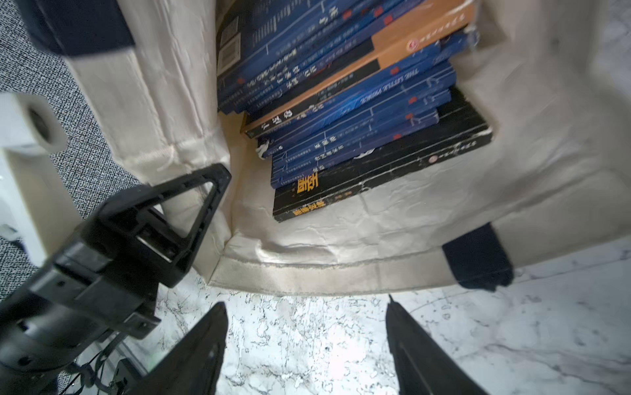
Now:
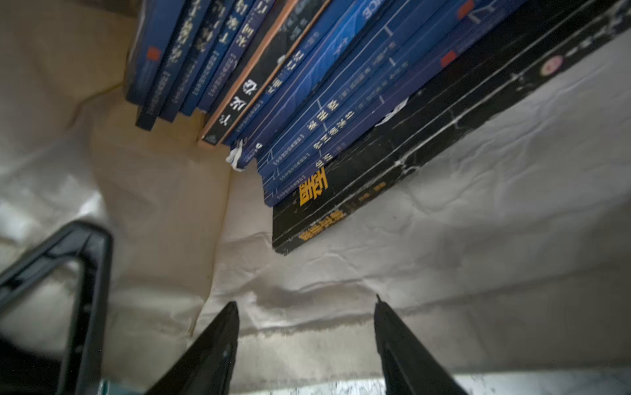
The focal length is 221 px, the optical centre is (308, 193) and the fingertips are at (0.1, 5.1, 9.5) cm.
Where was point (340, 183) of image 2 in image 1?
[325, 185]
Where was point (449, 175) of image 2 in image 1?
[385, 196]
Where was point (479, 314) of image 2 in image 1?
[380, 267]
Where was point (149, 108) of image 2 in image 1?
[220, 105]
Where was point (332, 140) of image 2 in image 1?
[326, 158]
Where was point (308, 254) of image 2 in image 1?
[296, 225]
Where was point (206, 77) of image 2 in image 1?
[260, 96]
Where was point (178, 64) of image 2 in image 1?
[250, 88]
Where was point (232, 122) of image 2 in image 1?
[268, 129]
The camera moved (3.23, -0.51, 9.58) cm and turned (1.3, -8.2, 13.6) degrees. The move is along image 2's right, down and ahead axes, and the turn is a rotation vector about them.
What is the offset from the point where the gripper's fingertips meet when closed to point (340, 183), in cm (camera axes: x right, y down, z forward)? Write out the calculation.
Same point in image 1: (325, 185)
Lens distortion: small, but non-square pixels can throw off triangulation
Estimated depth ≈ 14.2 cm
Right of the camera = (x - centre x) · depth / focal length = (340 - 308) · 14.2 / 221 = 2.1 cm
Down from the camera = (y - centre y) · depth / focal length = (183 - 193) · 14.2 / 221 = -0.6 cm
From the fingertips = (right, down, depth) - fingertips = (2.1, -0.6, 14.2) - (0.1, 5.1, 9.5) = (2.0, -5.7, 4.7) cm
Would closing now pinch that exact spot? no
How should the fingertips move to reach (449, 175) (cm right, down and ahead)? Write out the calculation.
Same point in image 1: (385, 196)
Lens distortion: small
With the camera's turn undone = (385, 196) rotated by (-1.3, 8.2, -13.6) degrees = (421, 178)
Shift in x = 421 - 449 = -28 px
Pixels from centre = 421 - 308 = 113 px
Depth = (focal length · move right - pixels from centre · move ahead) / shift = (221 · 3.23 - 113 · 9.58) / (-28) = (713.83 - 1082.54) / (-28) = -368.71 / (-28) = 13.2 cm
Right of the camera = (x - centre x) · depth / focal length = (449 - 308) · 13.2 / 221 = 8.4 cm
Down from the camera = (y - centre y) · depth / focal length = (175 - 193) · 13.2 / 221 = -1.1 cm
From the fingertips = (right, down, depth) - fingertips = (8.4, -1.1, 13.2) - (0.1, 5.1, 9.5) = (8.3, -6.2, 3.7) cm
Would closing now pinch that exact spot? no
